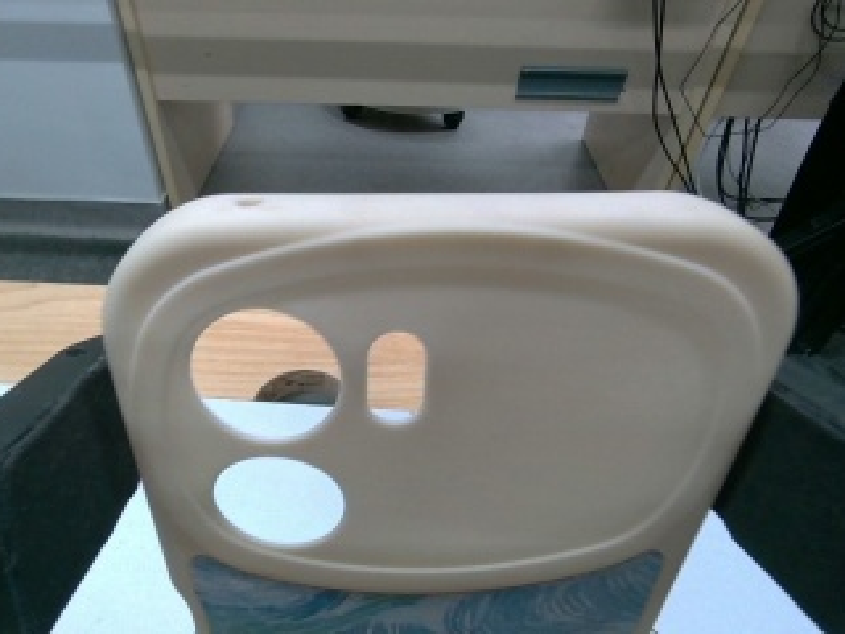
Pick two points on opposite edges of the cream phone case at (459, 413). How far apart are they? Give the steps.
True size ≈ 8.3 cm
Edges: (122, 413), (753, 413)
Size in pixels = 753 − 122 = 631 px
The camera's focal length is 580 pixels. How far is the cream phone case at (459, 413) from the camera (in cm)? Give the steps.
Distance = focal length × true size / size in pixels = 580 × 8.3 / 631 = 7.6 cm
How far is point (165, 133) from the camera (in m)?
1.345
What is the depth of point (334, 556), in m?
0.084
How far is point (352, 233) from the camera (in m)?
0.064
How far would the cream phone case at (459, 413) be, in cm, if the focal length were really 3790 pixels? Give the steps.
Distance = focal length × true size / size in pixels = 3790 × 8.3 / 631 = 49.9 cm
